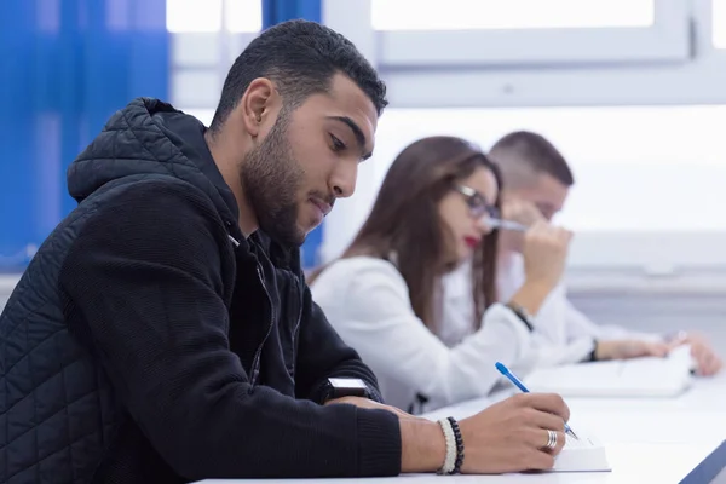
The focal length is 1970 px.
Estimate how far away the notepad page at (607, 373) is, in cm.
274.1
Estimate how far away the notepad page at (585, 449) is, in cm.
181.4
